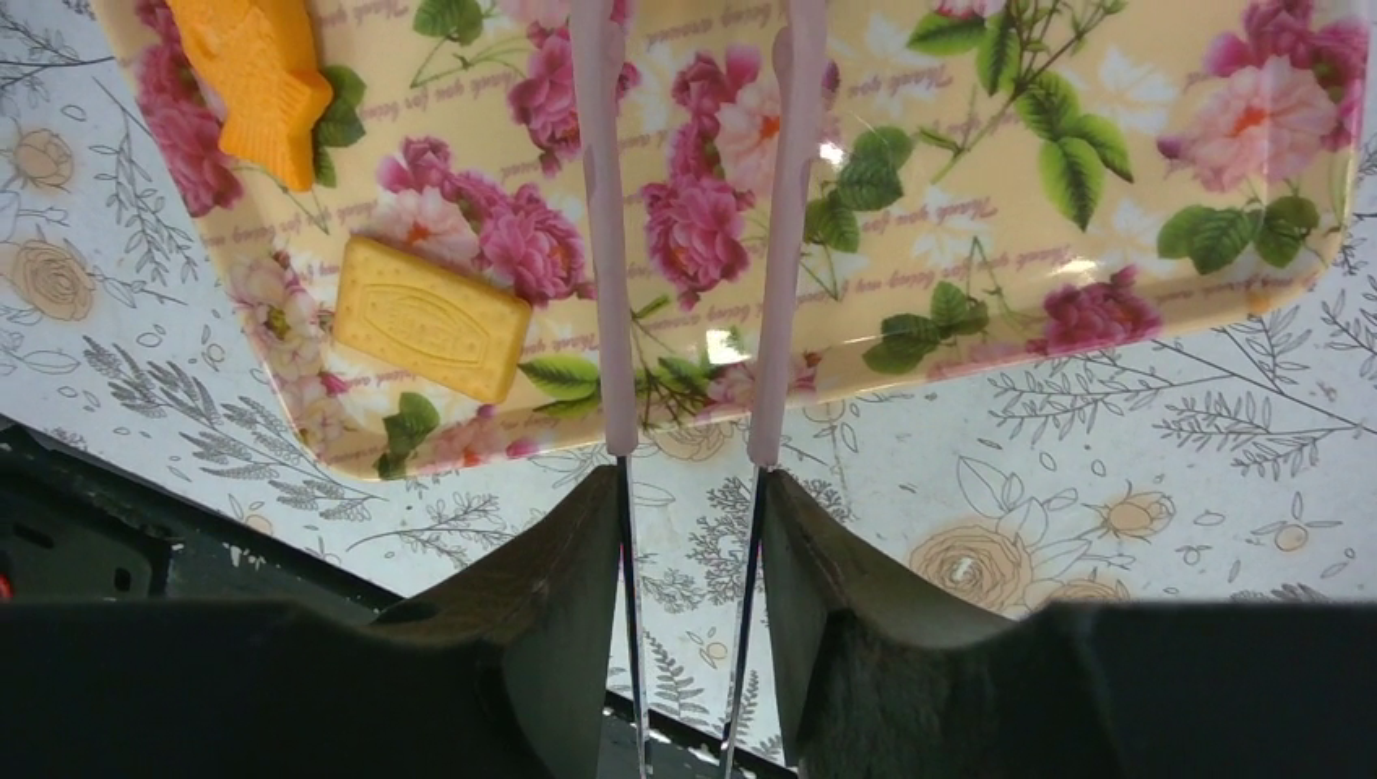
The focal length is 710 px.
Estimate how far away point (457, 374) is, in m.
0.213
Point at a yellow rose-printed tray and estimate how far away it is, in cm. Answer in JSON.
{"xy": [1202, 244], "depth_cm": 18.6}
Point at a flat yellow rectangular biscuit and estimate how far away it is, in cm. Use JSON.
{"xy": [431, 320], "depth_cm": 20.7}
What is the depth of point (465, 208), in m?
0.201
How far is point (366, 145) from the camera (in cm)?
19.8
